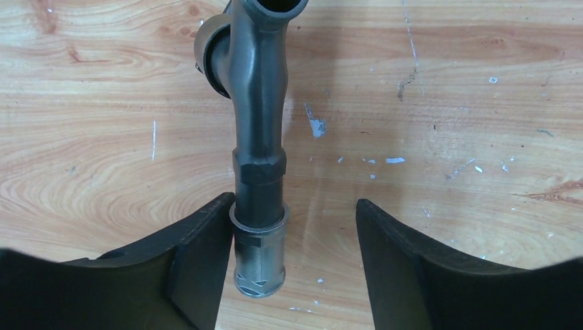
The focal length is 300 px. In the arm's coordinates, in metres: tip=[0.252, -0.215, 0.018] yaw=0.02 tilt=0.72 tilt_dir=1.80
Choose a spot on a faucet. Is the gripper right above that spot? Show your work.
Faucet: pixel (239, 41)
Where the gripper would land: (295, 204)
Gap right in the image ≈ -0.007 m
Gap up in the image ≈ 0.065 m
Image right, in the arm's axes = (cos(yaw), sin(yaw)) = (cos(0.02), sin(0.02)) = (1.000, 0.020)
Image up, in the arm's axes = (-sin(yaw), cos(yaw)) = (-0.020, 1.000)
Move = gap right × image right + gap up × image up = -0.007 × (1.000, 0.020) + 0.065 × (-0.020, 1.000) = (-0.008, 0.065) m
New position = tip + move = (0.252, -0.215) + (-0.008, 0.065) = (0.244, -0.150) m
Distance to move = √((-0.008)² + 0.065²) = 0.065 m
Lined up (within 0.02 m)? 0.065 ≥ 0.02, so no
